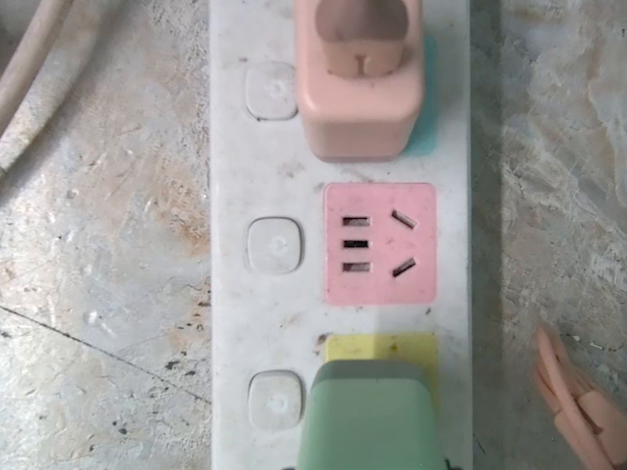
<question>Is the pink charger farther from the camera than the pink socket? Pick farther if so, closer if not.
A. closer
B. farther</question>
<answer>A.</answer>
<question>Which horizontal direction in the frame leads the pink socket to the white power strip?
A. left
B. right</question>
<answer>A.</answer>
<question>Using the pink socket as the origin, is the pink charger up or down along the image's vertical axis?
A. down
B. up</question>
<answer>B.</answer>
